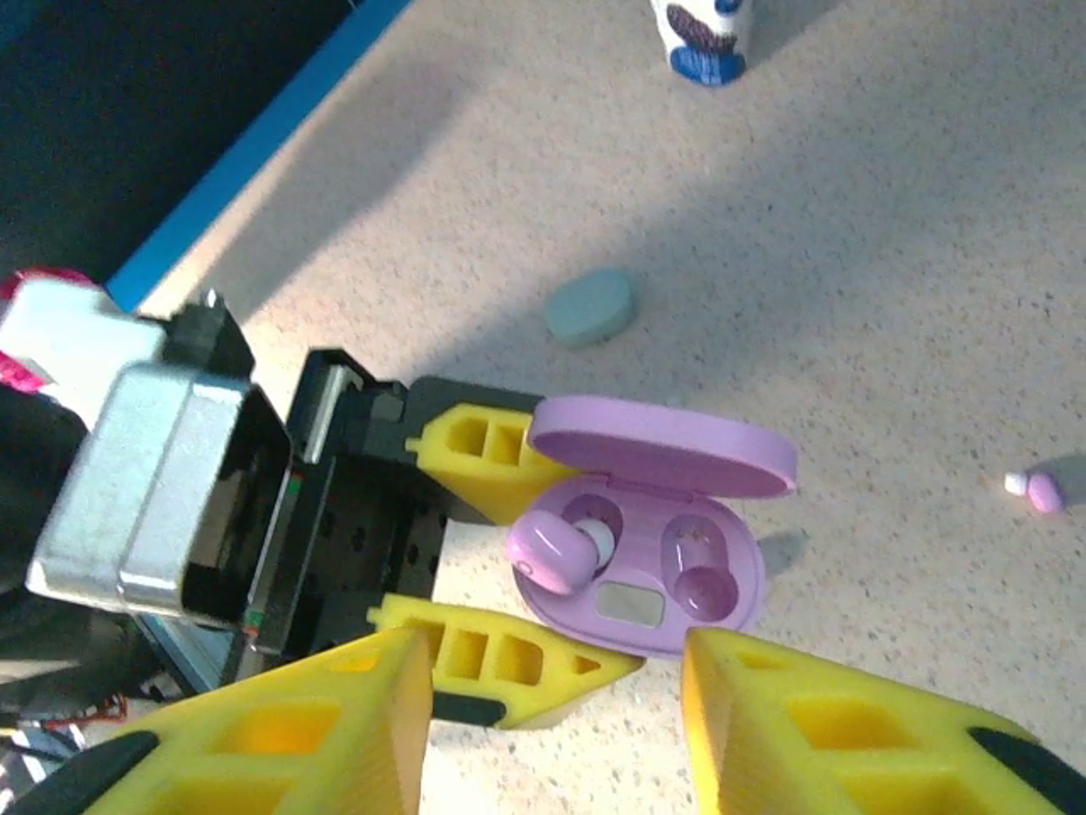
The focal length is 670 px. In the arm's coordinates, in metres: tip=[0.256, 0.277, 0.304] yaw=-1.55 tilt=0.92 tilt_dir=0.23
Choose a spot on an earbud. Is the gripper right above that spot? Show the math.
Earbud: at (555, 552)
Going straight down, the gripper lands at: (633, 684)
Gap right in the picture ≈ -0.012 m
Gap up in the picture ≈ 0.026 m
Picture right, in the arm's axes = (cos(yaw), sin(yaw)) = (cos(-1.55), sin(-1.55)) = (0.021, -1.000)
Picture up, in the arm's axes = (-sin(yaw), cos(yaw)) = (1.000, 0.021)
Move = gap right · picture right + gap up · picture up = -0.012 · (0.021, -1.000) + 0.026 · (1.000, 0.021) = (0.026, 0.013) m
New position = tip + move = (0.256, 0.277) + (0.026, 0.013) = (0.282, 0.290) m
Distance to move = √(0.026² + 0.013²) = 0.029 m
Lined up (within 0.02 m)? 0.029 ≥ 0.02, so no
